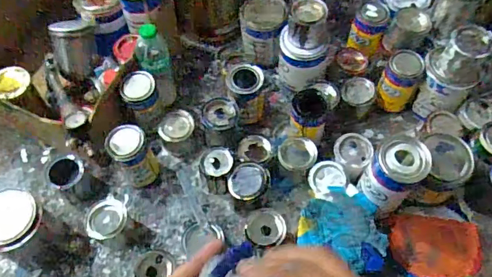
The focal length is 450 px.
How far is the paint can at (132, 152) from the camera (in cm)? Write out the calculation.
Edges: (118, 126), (147, 185)
Real span ≈ 12.7 cm
Span in pixels = sqrt((147 - 118)^2 + (185 - 126)^2) = 66 px
Distance = focal length * real span / span in pixels = 450 * 12.7 / 66 = 86.6 cm
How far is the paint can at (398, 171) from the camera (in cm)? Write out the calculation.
Edges: (422, 142), (368, 199)
Real span ≈ 13.4 cm
Span in pixels = sqrt((422 - 368)^2 + (199 - 142)^2) = 79 px
Distance = focal length * real span / span in pixels = 450 * 13.4 / 79 = 76.3 cm
